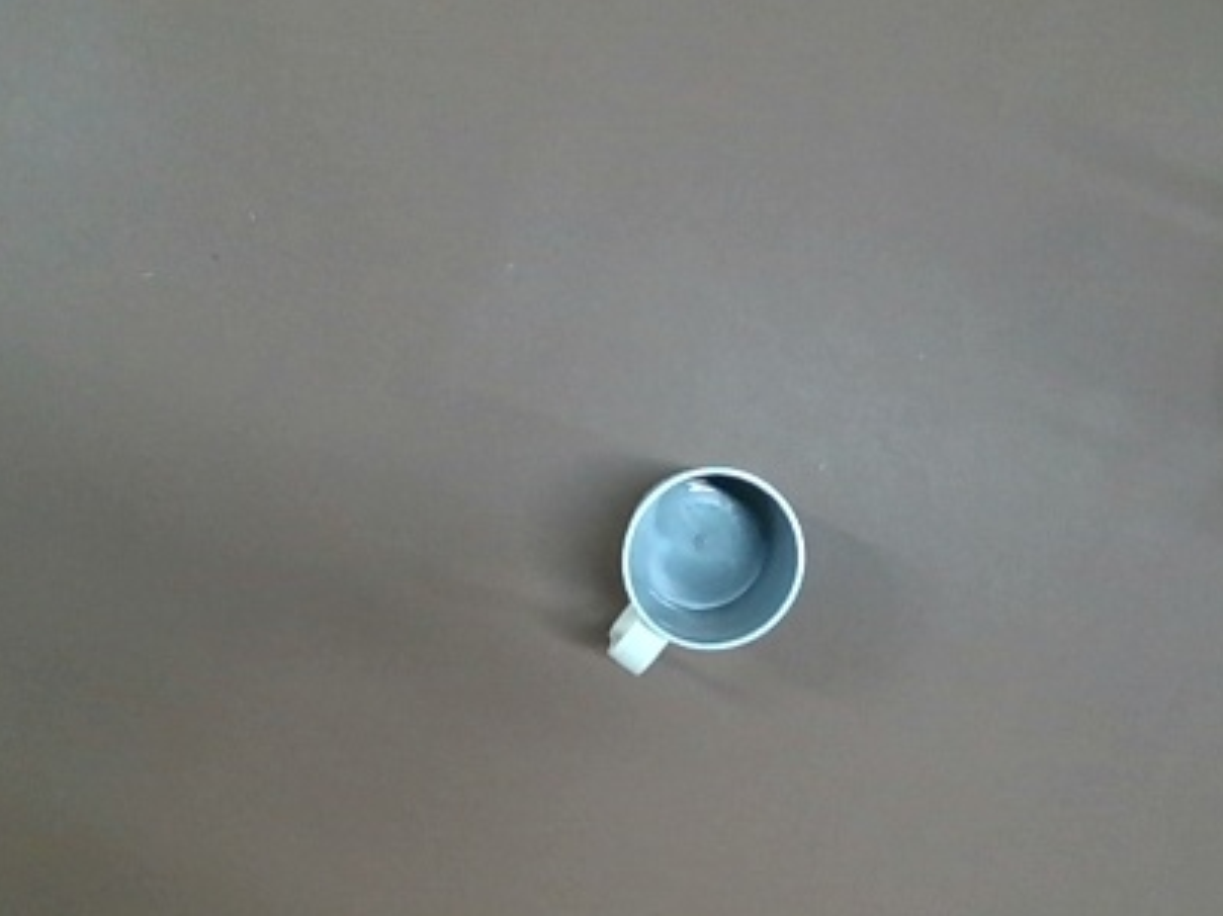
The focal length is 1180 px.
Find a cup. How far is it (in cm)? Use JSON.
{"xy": [714, 547], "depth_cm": 61.9}
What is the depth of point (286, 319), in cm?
60.9
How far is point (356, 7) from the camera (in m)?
0.598
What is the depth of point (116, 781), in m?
0.626
